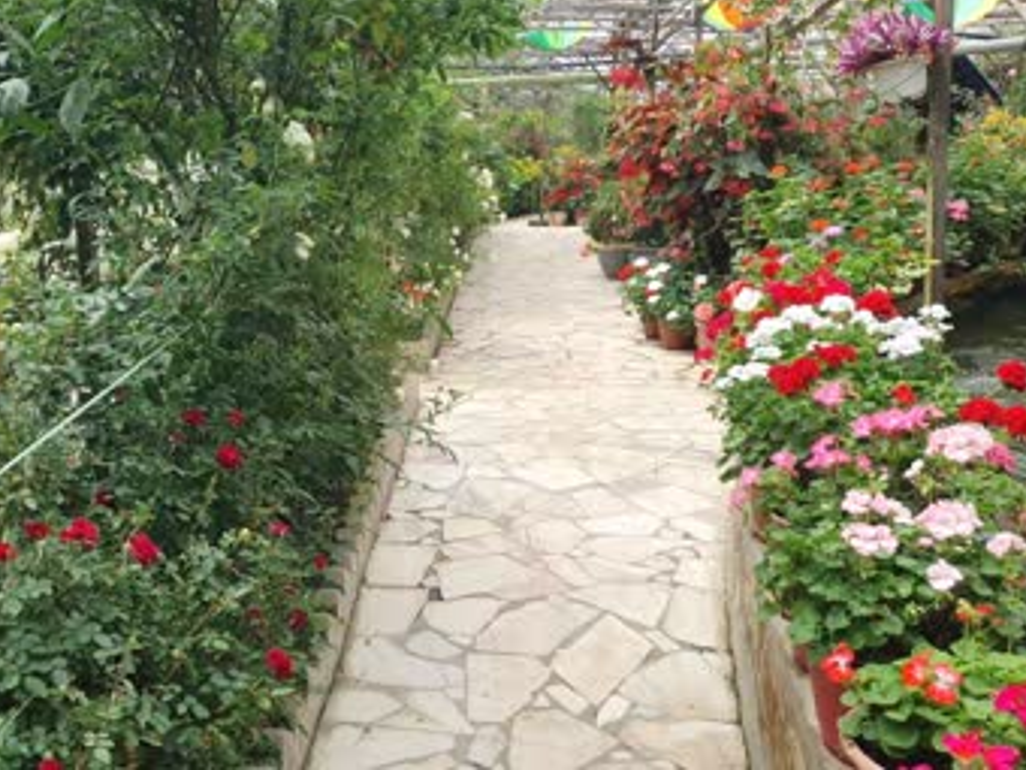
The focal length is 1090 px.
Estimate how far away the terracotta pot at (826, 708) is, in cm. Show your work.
Endpoints: (820, 670), (834, 756)
True size: about 14.0 cm
Apparent size = sqrt((834 - 820)^2 + (756 - 670)^2) = 87 px
Distance from the camera = focal length * true size / apparent size = 1090 * 14.0 / 87 = 175.4 cm
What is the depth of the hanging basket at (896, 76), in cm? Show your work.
Endpoints: (865, 78), (927, 78)
True size: about 19.7 cm
Apparent size = 927 - 865 = 62 px
Distance from the camera = focal length * true size / apparent size = 1090 * 19.7 / 62 = 346.3 cm
